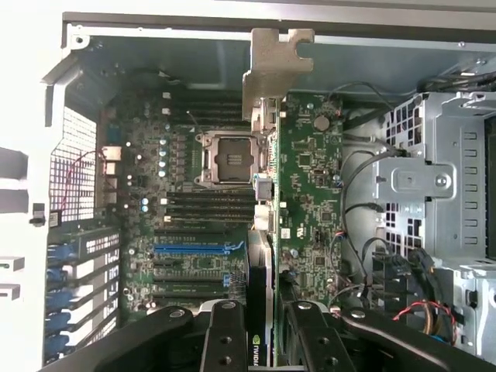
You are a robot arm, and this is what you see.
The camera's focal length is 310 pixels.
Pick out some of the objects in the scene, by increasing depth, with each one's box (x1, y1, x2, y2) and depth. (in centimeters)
- black cable: [340, 150, 398, 277], 33.6 cm
- green motherboard: [107, 89, 342, 324], 39.2 cm
- black cable: [345, 202, 384, 214], 41.4 cm
- black cable: [343, 107, 391, 130], 41.9 cm
- black cable: [343, 133, 397, 151], 42.0 cm

